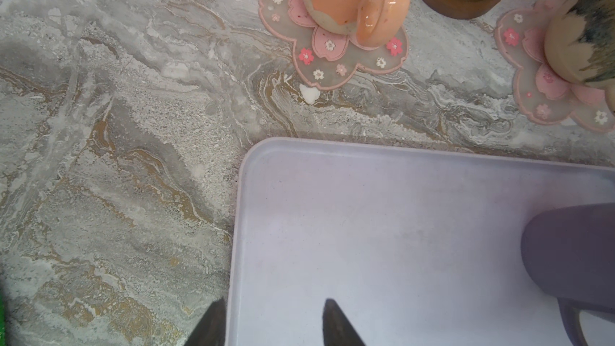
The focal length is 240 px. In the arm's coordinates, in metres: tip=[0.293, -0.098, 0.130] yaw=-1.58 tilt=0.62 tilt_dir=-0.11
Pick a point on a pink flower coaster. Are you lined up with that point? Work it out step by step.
Pink flower coaster: at (329, 55)
Where the gripper would land if lowered vertically: (261, 259)
Offset right in the image ≈ 0.065 m
Offset up in the image ≈ 0.181 m
Image right, in the arm's axes = (cos(yaw), sin(yaw)) = (cos(-1.58), sin(-1.58)) = (-0.009, -1.000)
Image up, in the arm's axes = (-sin(yaw), cos(yaw)) = (1.000, -0.009)
Move = offset right · image right + offset up · image up = 0.065 · (-0.009, -1.000) + 0.181 · (1.000, -0.009) = (0.180, -0.067) m
Target = tip + move = (0.293, -0.098) + (0.180, -0.067) = (0.473, -0.165) m
Distance to move = √(0.180² + (-0.067)²) = 0.192 m
Lined up (within 0.02 m)? 0.192 ≥ 0.02, so no
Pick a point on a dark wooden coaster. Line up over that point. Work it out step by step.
Dark wooden coaster: at (449, 4)
Where the gripper would land if lowered vertically: (261, 259)
Offset right in the image ≈ 0.191 m
Offset up in the image ≈ 0.233 m
Image right, in the arm's axes = (cos(yaw), sin(yaw)) = (cos(-1.58), sin(-1.58)) = (-0.009, -1.000)
Image up, in the arm's axes = (-sin(yaw), cos(yaw)) = (1.000, -0.009)
Move = offset right · image right + offset up · image up = 0.191 · (-0.009, -1.000) + 0.233 · (1.000, -0.009) = (0.231, -0.193) m
Target = tip + move = (0.293, -0.098) + (0.231, -0.193) = (0.524, -0.291) m
Distance to move = √(0.231² + (-0.193)²) = 0.301 m
Already lined up (within 0.02 m)? 0.301 ≥ 0.02, so no
